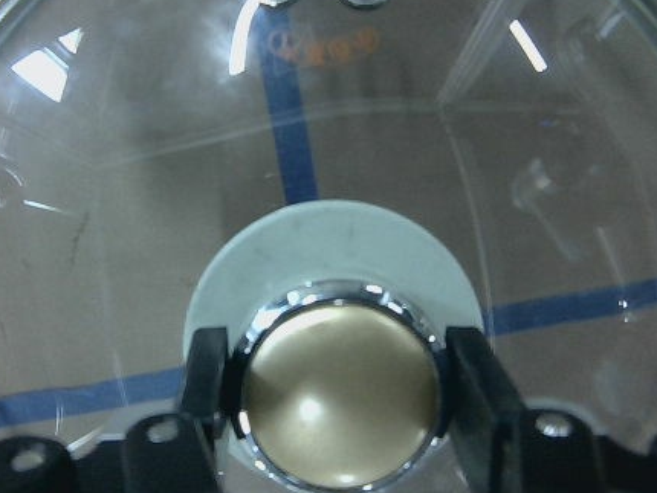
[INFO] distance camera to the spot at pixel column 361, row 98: 21.1 cm
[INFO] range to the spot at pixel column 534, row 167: 21.8 cm
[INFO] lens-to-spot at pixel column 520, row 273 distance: 23.2 cm
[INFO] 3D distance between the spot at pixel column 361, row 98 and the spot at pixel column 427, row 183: 3.4 cm
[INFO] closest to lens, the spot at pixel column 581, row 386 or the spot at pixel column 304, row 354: The spot at pixel column 304, row 354
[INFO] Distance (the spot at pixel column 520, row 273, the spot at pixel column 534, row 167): 3.5 cm
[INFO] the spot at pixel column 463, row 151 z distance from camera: 21.9 cm
